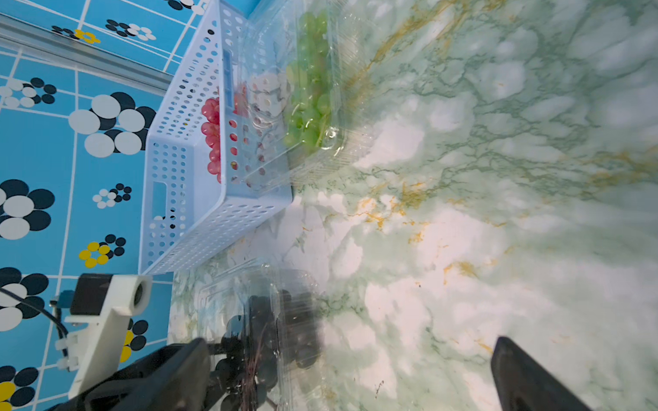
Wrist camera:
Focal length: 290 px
Question: From the camera's viewpoint, is the pale blue perforated basket at 181,169 closer in than pixel 333,99? Return a boolean.
Answer: false

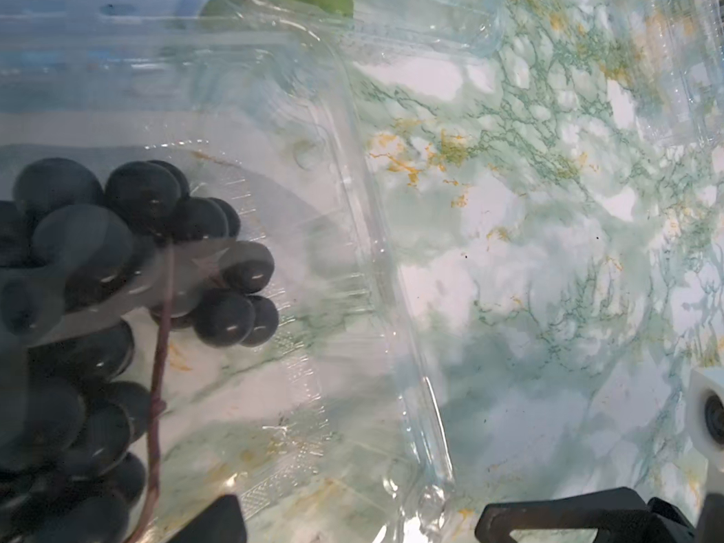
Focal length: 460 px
Question: From the camera's viewpoint, is pixel 567,38 closer in than pixel 243,413? Return a boolean.
Answer: false

